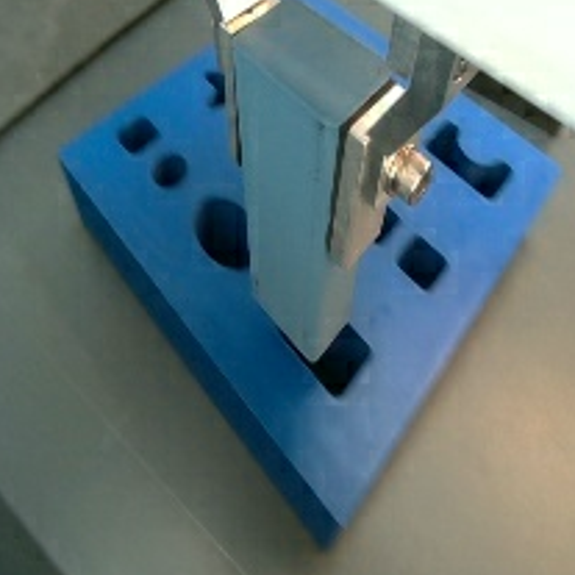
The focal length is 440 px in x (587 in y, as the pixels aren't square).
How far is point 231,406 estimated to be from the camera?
0.724ft

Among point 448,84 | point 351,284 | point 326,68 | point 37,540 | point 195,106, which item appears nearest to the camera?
point 448,84

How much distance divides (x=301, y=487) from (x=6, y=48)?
0.335 m

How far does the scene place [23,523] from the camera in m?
0.215

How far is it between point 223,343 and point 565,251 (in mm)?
257

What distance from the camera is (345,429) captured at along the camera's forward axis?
0.198 m

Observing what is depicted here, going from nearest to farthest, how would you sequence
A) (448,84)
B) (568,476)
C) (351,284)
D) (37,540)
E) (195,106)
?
(448,84)
(351,284)
(37,540)
(568,476)
(195,106)

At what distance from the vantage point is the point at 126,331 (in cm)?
26.5

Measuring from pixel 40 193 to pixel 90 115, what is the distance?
0.226ft

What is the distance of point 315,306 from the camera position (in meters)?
0.164

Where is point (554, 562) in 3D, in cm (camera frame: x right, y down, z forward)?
(13.6, 10.5, 22.7)

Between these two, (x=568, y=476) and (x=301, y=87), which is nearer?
(x=301, y=87)

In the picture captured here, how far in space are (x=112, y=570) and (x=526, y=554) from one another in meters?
0.209

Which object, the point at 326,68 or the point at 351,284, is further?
the point at 351,284

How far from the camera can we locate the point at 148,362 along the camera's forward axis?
258mm

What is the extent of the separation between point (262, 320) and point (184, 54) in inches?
10.02

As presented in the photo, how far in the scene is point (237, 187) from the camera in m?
0.257

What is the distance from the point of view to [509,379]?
0.884ft

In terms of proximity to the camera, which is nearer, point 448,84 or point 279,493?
point 448,84

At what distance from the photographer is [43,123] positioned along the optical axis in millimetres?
339

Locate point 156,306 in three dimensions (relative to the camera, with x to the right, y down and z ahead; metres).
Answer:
(-0.075, 0.008, 0.246)

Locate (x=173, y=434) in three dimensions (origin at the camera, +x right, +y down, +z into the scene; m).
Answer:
(-0.063, 0.061, 0.241)

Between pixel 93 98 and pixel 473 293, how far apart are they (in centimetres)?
31.3
